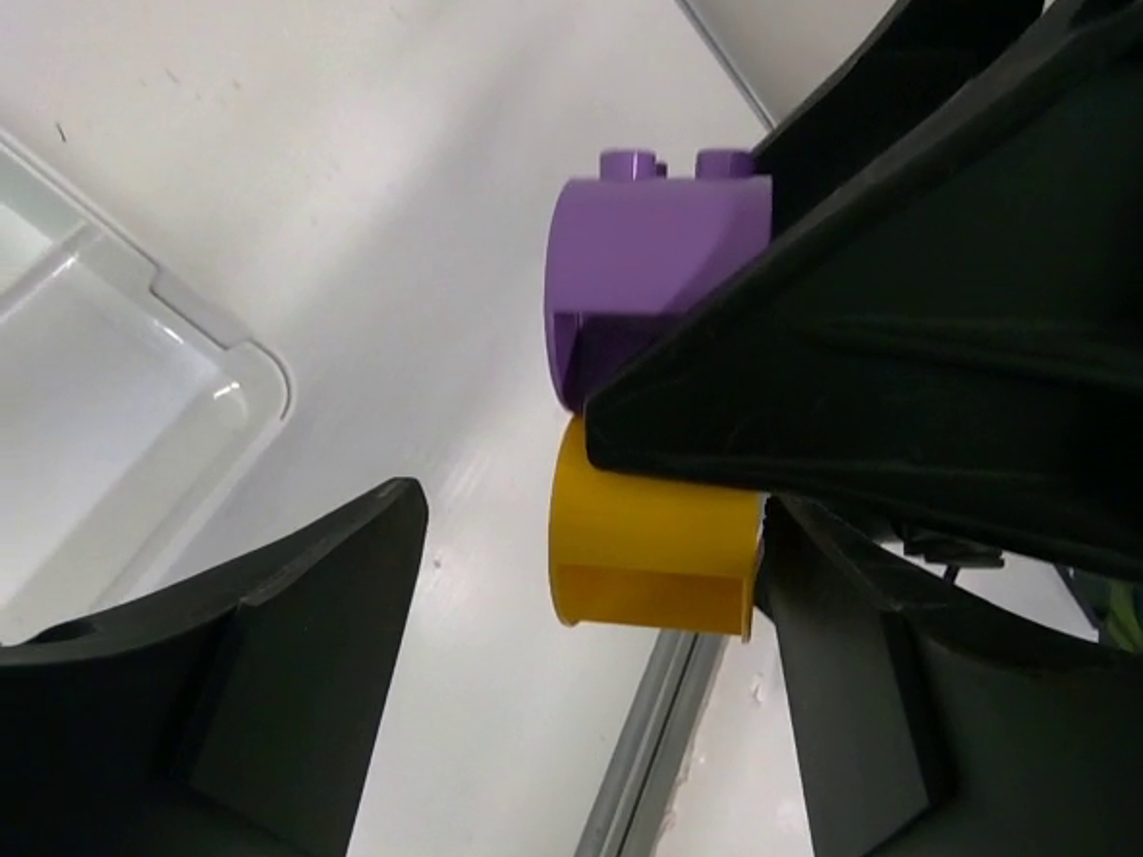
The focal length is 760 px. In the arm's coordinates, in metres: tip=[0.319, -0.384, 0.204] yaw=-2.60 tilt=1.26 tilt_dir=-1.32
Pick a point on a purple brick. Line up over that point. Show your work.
Purple brick: pixel (638, 267)
Spot straight below the gripper: (587, 502)
Error right in the image ≈ -0.028 m (measured in the arm's xy plane; from this camera angle, the point appears right of the landing spot)
Error up in the image ≈ 0.025 m
Image right, in the arm's axes = (cos(yaw), sin(yaw)) = (cos(-2.60), sin(-2.60)) = (-0.857, -0.516)
Image up, in the arm's axes = (-sin(yaw), cos(yaw)) = (0.516, -0.857)
Move = error right × image right + error up × image up = -0.028 × (-0.857, -0.516) + 0.025 × (0.516, -0.857) = (0.037, -0.007) m
Goal = tip + move = (0.319, -0.384) + (0.037, -0.007) = (0.356, -0.391) m
Length of the move = √(0.037² + (-0.007)²) = 0.038 m
Lined up to begin with (within 0.02 m)? 0.038 ≥ 0.02, so no
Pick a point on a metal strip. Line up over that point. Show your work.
Metal strip: pixel (647, 759)
Spot straight below the gripper: (587, 502)
Error right in the image ≈ 0.203 m
Error up in the image ≈ -0.092 m
Image right, in the arm's axes = (cos(yaw), sin(yaw)) = (cos(-2.60), sin(-2.60)) = (-0.857, -0.516)
Image up, in the arm's axes = (-sin(yaw), cos(yaw)) = (0.516, -0.857)
Move = error right × image right + error up × image up = 0.203 × (-0.857, -0.516) + (-0.092) × (0.516, -0.857) = (-0.221, -0.026) m
Goal = tip + move = (0.319, -0.384) + (-0.221, -0.026) = (0.098, -0.410) m
Length of the move = √((-0.221)² + (-0.026)²) = 0.223 m
Lined up to begin with (within 0.02 m)? 0.223 ≥ 0.02, so no
